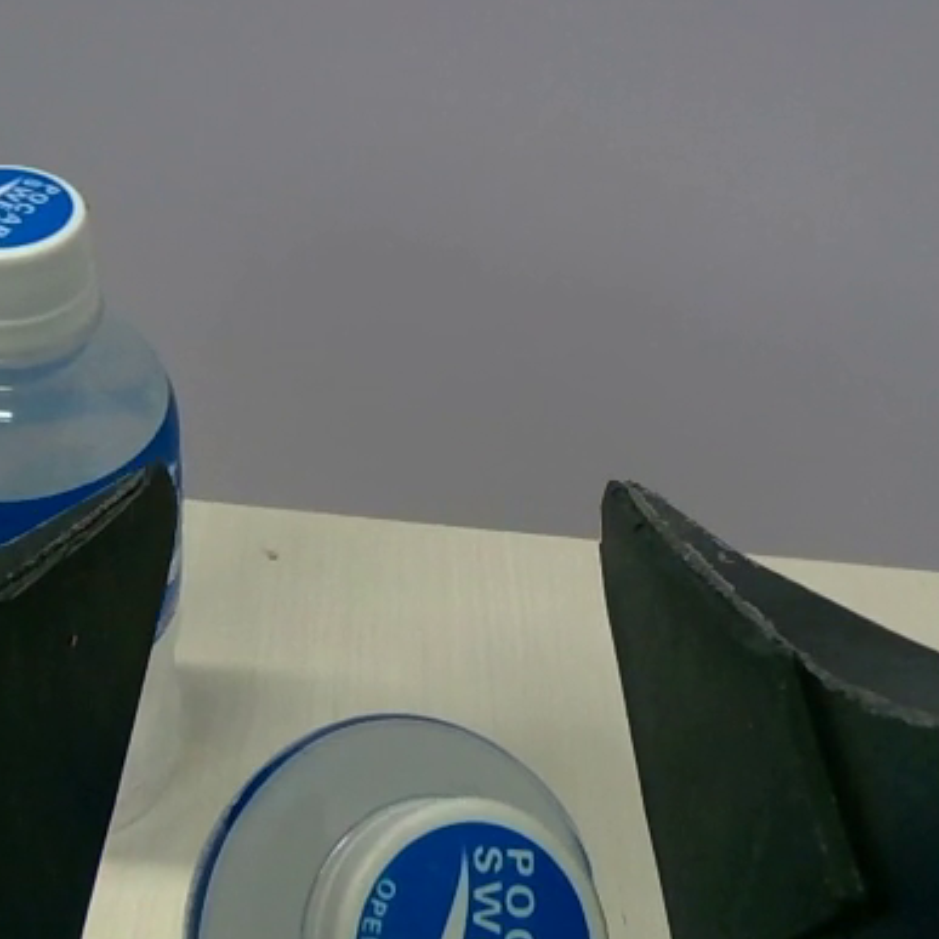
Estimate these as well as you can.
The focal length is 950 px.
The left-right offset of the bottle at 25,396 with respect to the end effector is 0.069 m to the left.
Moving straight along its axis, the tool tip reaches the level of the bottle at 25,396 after 0.029 m.
